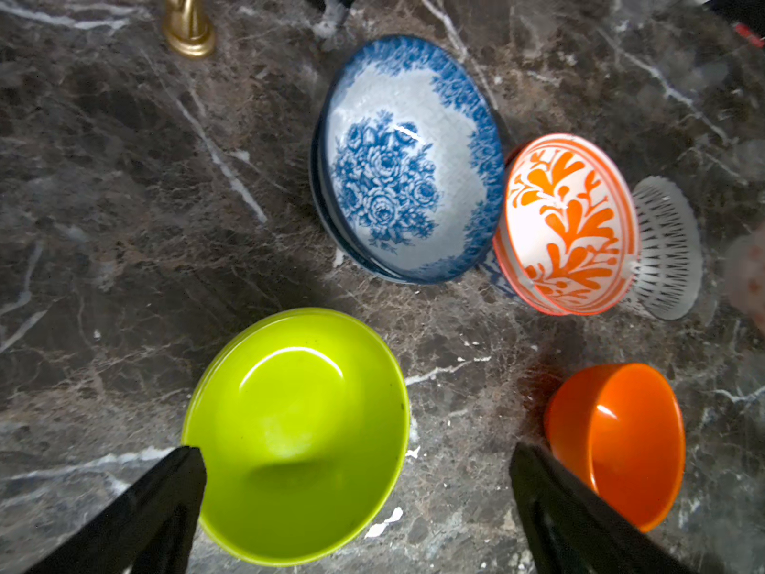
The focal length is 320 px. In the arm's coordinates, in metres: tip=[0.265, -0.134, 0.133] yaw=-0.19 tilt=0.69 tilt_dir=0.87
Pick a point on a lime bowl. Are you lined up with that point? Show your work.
Lime bowl: at (298, 423)
Spot straight below the gripper: (289, 388)
Error right in the picture ≈ 0.006 m
Error up in the picture ≈ -0.020 m
Picture right, in the arm's axes = (cos(yaw), sin(yaw)) = (cos(-0.19), sin(-0.19)) = (0.982, -0.189)
Picture up, in the arm's axes = (-sin(yaw), cos(yaw)) = (0.189, 0.982)
Move = error right × picture right + error up × picture up = 0.006 × (0.982, -0.189) + (-0.020) × (0.189, 0.982) = (0.002, -0.021) m
New position = tip + move = (0.265, -0.134) + (0.002, -0.021) = (0.267, -0.155) m
Distance to move = √(0.002² + (-0.021)²) = 0.021 m
Lined up (within 0.02 m)? 0.021 ≥ 0.02, so no
